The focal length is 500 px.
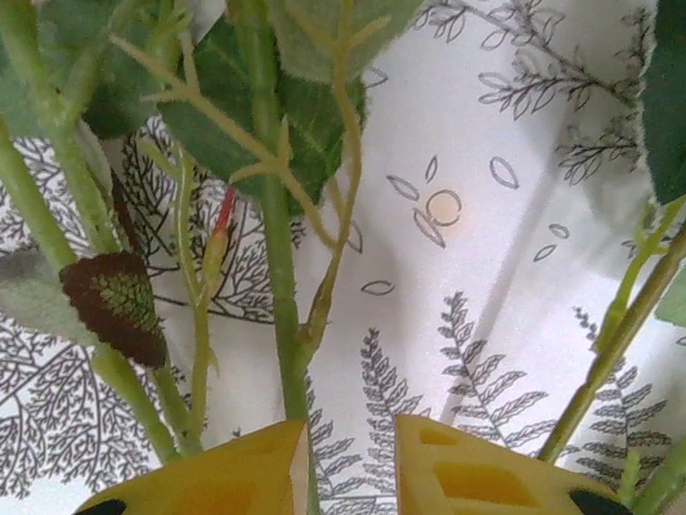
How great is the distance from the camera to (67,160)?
0.082 meters

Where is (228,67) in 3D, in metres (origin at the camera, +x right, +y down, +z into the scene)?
(-0.019, -0.032, 0.084)

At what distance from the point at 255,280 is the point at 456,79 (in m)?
0.057

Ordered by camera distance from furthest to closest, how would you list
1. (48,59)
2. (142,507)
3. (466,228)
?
(466,228) > (48,59) > (142,507)

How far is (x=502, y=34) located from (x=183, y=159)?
0.219ft

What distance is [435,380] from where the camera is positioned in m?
0.114

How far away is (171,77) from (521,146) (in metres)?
0.069

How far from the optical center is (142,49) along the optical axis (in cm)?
8.8

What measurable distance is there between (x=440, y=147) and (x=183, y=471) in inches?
2.93

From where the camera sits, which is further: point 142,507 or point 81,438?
point 81,438

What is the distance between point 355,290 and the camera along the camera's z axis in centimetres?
10.7

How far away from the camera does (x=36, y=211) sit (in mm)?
83

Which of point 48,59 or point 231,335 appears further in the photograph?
point 231,335

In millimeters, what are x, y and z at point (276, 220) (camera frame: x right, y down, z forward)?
(-12, -6, 89)

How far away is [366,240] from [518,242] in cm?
3.3

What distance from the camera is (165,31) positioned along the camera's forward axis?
3.50 inches

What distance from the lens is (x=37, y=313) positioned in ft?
0.332

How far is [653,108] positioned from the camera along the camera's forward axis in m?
0.087

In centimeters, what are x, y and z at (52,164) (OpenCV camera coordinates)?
(-5.7, -1.8, 9.7)

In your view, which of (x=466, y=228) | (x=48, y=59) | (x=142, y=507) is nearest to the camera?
(x=142, y=507)

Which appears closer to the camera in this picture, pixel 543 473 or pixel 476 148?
pixel 543 473

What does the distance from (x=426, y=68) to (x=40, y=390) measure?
0.348 ft

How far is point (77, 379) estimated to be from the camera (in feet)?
0.354
